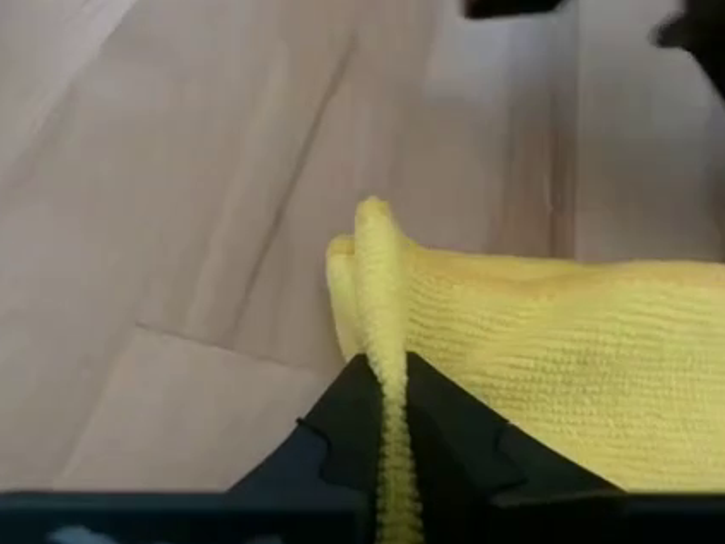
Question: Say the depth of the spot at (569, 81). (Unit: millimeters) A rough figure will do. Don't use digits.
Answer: One hundred seventy-four millimetres.

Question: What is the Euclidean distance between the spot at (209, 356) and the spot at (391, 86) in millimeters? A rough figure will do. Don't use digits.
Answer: Ninety-five millimetres.

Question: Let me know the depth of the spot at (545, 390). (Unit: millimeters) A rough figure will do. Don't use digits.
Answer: One hundred twelve millimetres.

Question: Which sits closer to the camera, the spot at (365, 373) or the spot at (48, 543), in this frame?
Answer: The spot at (48, 543).

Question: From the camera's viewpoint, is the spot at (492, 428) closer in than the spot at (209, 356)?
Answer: Yes.

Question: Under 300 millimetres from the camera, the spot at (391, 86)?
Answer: Yes.

